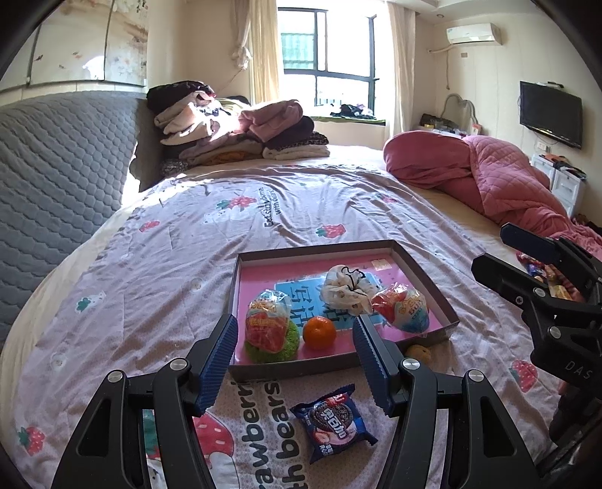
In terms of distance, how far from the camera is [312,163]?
1082 mm

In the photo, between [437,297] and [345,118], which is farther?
[345,118]

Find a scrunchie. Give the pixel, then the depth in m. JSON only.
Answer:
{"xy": [347, 287], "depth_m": 0.284}

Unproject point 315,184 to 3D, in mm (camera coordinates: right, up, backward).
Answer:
(61, 246, -753)

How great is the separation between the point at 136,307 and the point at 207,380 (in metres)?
0.34

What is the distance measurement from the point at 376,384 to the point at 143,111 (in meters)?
1.53

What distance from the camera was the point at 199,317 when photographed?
1.022 feet

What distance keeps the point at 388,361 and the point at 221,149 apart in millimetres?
1343

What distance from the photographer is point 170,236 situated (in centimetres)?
50.2

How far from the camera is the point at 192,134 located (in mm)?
1034

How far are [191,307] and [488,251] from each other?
663mm

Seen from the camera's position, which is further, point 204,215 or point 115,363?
point 204,215

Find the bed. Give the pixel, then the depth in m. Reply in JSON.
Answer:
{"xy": [150, 271], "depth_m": 0.395}

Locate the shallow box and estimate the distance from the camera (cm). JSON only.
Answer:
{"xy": [411, 271], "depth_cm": 37.5}

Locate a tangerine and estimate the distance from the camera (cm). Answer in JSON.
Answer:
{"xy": [319, 331], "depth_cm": 25.7}

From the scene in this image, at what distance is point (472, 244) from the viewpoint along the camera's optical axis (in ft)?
1.52

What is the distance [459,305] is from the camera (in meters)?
0.31

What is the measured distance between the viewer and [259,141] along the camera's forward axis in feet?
3.81

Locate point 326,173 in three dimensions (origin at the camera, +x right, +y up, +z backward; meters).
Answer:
(0.111, 0.327, -0.858)

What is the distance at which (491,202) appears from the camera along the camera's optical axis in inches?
20.67

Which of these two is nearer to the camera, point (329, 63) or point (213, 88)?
point (213, 88)
